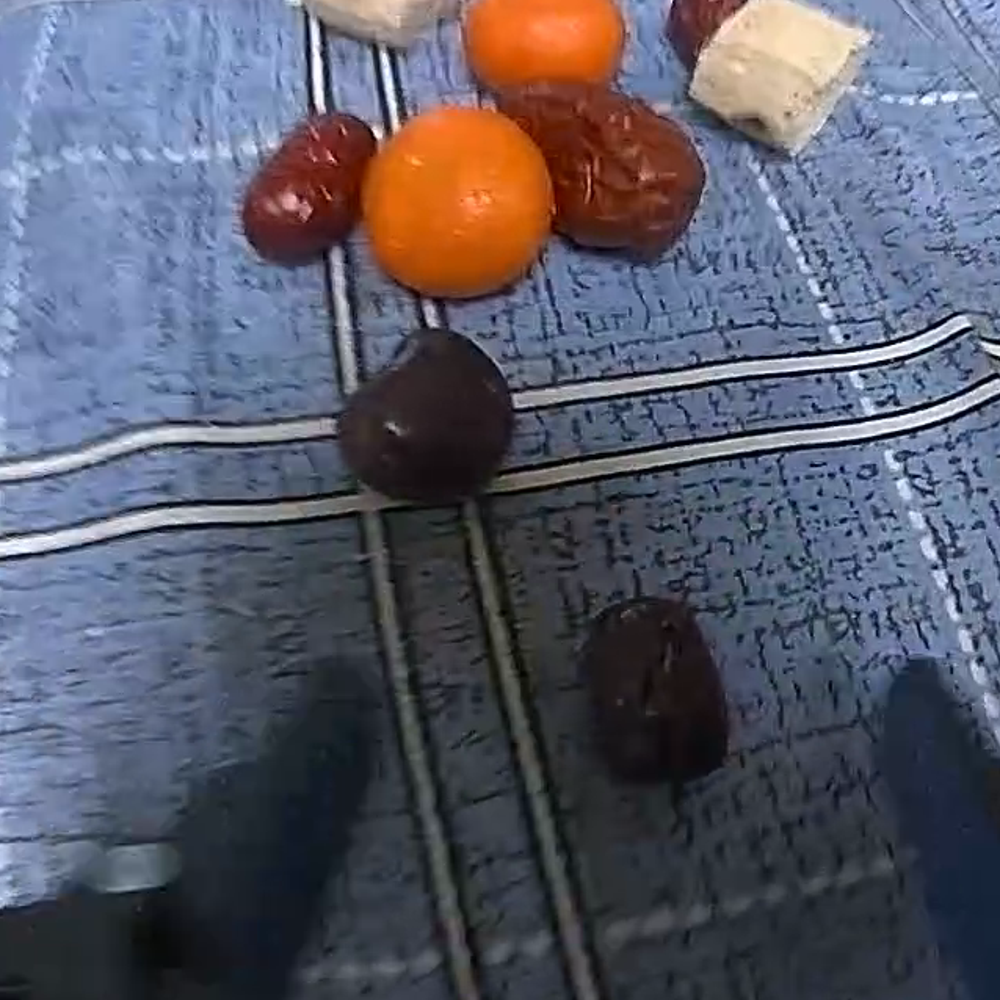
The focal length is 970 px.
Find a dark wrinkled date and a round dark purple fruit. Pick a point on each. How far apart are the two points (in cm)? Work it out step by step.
Dark wrinkled date: pixel (654, 690), depth ≈ 12.4 cm
Round dark purple fruit: pixel (427, 416), depth ≈ 13.8 cm
Offset in the image plane ≈ 4.9 cm
Depth offset = 13.8 - 12.4 = 1.4 cm
Total distance = sqrt(offset in the image plane^2 + depth offset^2) = sqrt(4.9^2 + 1.4^2) = 5.1 cm
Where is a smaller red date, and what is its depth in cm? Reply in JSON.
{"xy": [309, 184], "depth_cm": 15.9}
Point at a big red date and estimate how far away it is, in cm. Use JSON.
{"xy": [619, 165], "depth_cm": 16.2}
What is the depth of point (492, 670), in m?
0.14
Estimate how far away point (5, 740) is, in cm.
11.9
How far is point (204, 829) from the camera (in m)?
0.08
